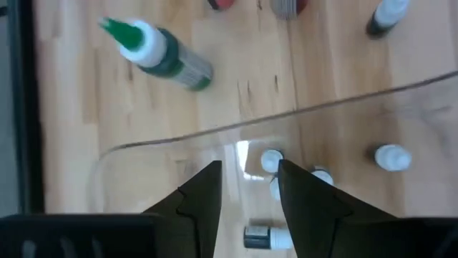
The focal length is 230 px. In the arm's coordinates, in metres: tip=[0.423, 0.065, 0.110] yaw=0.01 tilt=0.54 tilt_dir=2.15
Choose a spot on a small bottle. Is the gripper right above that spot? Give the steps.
Small bottle: pixel (152, 47)
Going straight down, the gripper lands at: (273, 165)
Offset right in the image ≈ -0.067 m
Offset up in the image ≈ 0.077 m
Image right, in the arm's axes = (cos(yaw), sin(yaw)) = (cos(0.01), sin(0.01)) = (1.000, 0.010)
Image up, in the arm's axes = (-sin(yaw), cos(yaw)) = (-0.010, 1.000)
Move = offset right · image right + offset up · image up = -0.067 · (1.000, 0.010) + 0.077 · (-0.010, 1.000) = (-0.068, 0.076) m
Target = tip + move = (0.423, 0.065) + (-0.068, 0.076) = (0.355, 0.141) m
Length of the move = √((-0.068)² + 0.076²) = 0.102 m
Lined up (within 0.02 m)? 0.102 ≥ 0.02, so no
